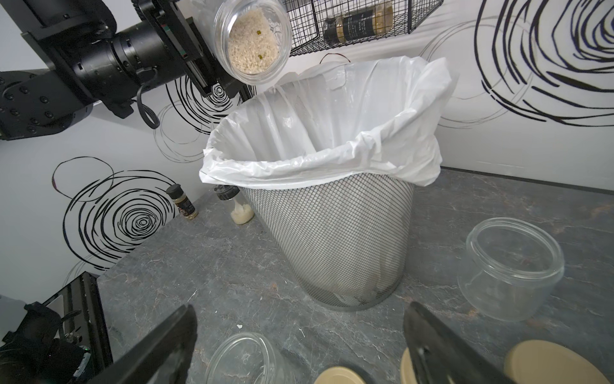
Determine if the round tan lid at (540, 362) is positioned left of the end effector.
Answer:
no
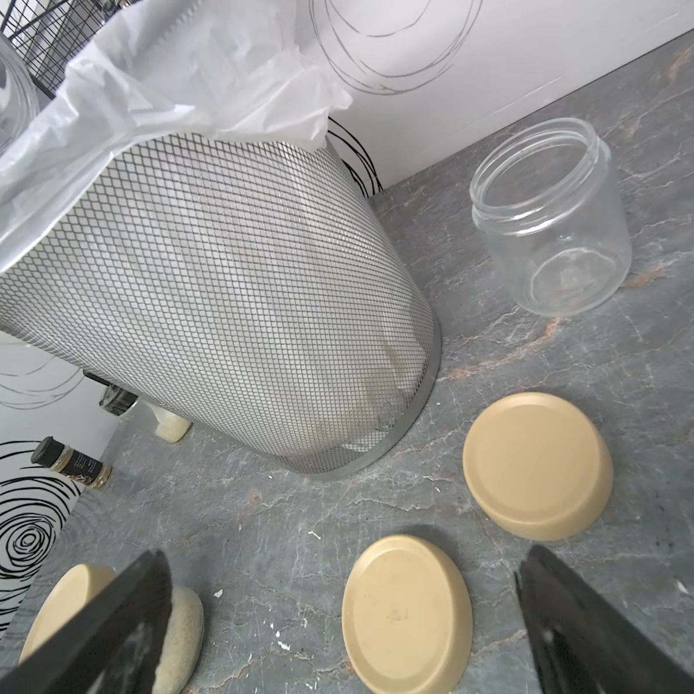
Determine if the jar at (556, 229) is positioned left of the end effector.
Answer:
no
